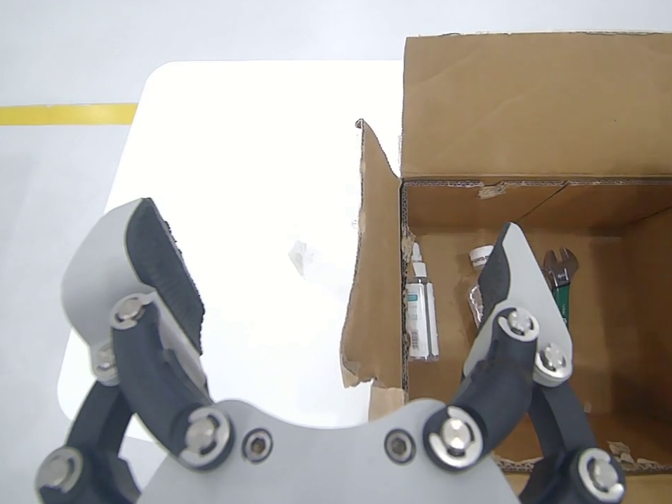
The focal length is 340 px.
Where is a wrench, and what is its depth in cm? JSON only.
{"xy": [558, 269], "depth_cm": 41.9}
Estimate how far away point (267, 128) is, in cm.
53.9
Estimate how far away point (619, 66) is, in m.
0.251
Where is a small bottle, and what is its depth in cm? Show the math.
Location: (420, 297)
Opposite edges: (413, 244), (424, 360)
Apparent size = √((424 − 413)² + (360 − 244)²) = 117 px
Real size ≈ 14.1 cm
Distance = focal length × real size / apparent size = 340 × 14.1 / 117 = 41.0 cm
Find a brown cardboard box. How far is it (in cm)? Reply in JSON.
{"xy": [611, 145], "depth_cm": 28.0}
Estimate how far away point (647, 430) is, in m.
0.304
